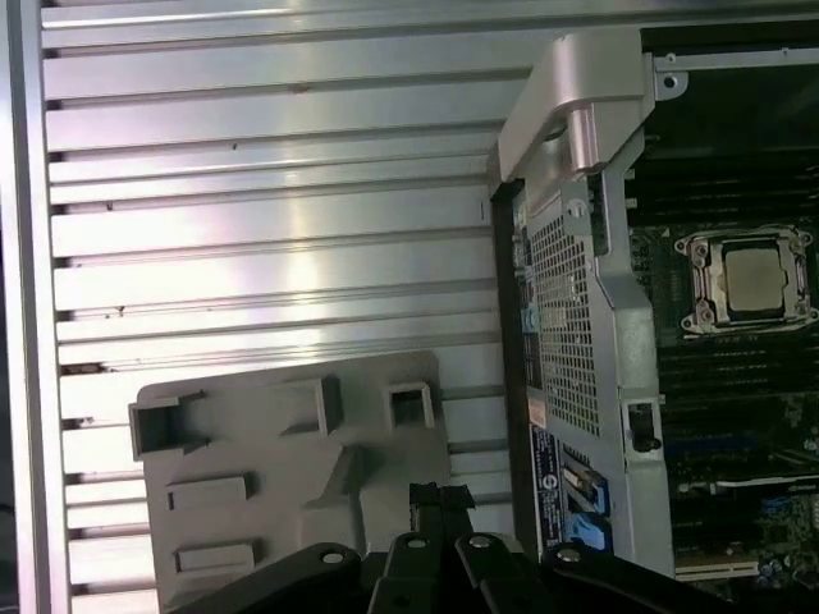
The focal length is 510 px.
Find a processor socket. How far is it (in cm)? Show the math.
Location: (749, 274)
Edge pixels: (693, 285), (807, 276)
Span in the image = √((807 − 693)² + (285 − 276)²) = 114 px
Real span ≈ 8.4 cm
Distance = focal length × real span ÷ span in the image = 510 × 8.4 ÷ 114 = 37.6 cm
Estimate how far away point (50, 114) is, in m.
0.374
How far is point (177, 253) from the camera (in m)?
0.375
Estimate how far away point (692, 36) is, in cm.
21.3
